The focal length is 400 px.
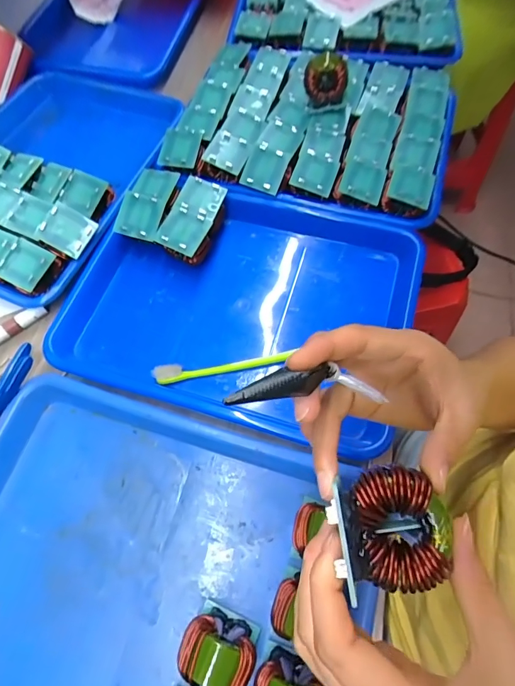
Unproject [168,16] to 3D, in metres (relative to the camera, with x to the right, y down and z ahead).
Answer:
(-0.165, -0.607, 0.738)

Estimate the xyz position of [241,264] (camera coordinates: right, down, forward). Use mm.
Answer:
(-18, -86, 438)

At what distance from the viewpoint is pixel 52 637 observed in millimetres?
298

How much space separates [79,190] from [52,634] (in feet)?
1.350

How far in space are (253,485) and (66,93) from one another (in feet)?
2.007

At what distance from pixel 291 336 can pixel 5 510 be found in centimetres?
29.5

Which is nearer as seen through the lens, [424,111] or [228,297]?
[228,297]

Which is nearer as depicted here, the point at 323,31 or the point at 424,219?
the point at 424,219

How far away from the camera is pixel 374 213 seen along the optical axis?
0.429 meters

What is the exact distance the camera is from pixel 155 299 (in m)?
0.420

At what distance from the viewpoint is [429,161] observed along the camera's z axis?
42.7cm

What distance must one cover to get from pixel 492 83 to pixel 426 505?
1.256 m

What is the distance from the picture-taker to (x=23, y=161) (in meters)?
0.457

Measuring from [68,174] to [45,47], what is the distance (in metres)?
0.506

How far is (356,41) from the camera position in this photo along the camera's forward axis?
22.76 inches

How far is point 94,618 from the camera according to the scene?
302mm

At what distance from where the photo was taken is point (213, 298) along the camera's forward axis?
0.420 meters

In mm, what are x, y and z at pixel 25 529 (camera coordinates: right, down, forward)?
(-193, 155, 331)

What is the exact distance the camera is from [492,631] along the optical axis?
0.151m

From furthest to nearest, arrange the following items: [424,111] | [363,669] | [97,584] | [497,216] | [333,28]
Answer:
[497,216], [333,28], [424,111], [97,584], [363,669]

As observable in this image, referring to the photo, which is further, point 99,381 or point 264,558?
point 99,381

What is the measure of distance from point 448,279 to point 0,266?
0.642 meters

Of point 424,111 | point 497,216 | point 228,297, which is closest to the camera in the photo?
point 228,297
